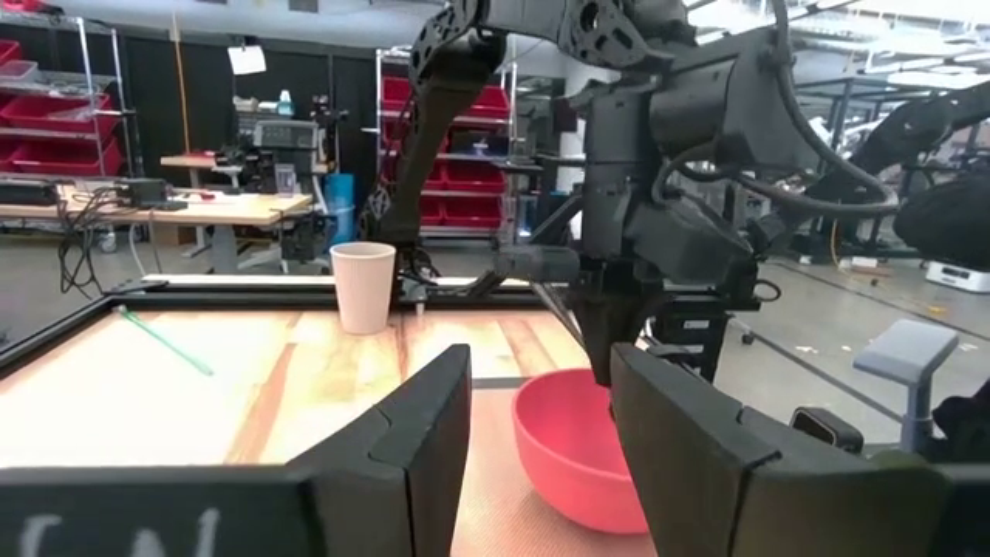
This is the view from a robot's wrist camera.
If this photo were flipped left-to-right, on which side would the green straw appear, right or left?
[A] left
[B] right
[B] right
If the green straw were pushed directly away from the white cup, would it move to the left or right in the image?
[A] right
[B] left
[B] left
